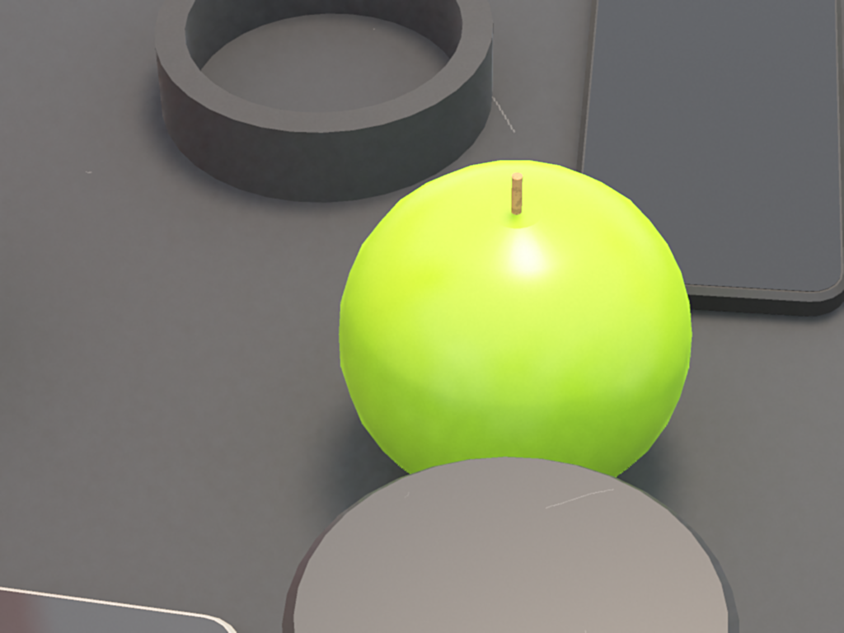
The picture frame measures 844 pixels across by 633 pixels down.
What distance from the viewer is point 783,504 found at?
600mm

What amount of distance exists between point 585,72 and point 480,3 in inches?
1.38

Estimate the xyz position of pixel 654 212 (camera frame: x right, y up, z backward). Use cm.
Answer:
(6.0, 2.7, -66.4)

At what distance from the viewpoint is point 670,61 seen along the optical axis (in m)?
0.710

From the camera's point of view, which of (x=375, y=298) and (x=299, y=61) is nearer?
(x=375, y=298)

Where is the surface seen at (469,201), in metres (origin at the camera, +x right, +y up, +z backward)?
(0.011, 0.026, -0.568)

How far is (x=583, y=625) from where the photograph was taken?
412 millimetres

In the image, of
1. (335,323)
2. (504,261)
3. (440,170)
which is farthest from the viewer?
(440,170)

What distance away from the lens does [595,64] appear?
0.710m

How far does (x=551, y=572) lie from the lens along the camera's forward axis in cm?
42.0

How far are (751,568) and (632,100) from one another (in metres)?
0.163

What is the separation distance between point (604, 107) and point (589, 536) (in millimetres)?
287

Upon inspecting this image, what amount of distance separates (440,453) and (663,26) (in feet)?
0.671

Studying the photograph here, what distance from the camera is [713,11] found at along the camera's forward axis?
2.386ft

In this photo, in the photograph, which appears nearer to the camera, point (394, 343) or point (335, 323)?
point (394, 343)

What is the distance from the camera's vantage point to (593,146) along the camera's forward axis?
0.684m

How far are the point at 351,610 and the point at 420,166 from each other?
0.928 ft

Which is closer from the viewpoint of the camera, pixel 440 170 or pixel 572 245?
pixel 572 245

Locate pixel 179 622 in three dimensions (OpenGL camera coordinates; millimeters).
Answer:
(-54, -68, -565)

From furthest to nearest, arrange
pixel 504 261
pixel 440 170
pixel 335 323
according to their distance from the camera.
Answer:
pixel 440 170, pixel 335 323, pixel 504 261

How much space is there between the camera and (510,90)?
71.5cm

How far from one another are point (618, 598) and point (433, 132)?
281mm

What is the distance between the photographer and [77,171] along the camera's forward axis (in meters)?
0.692
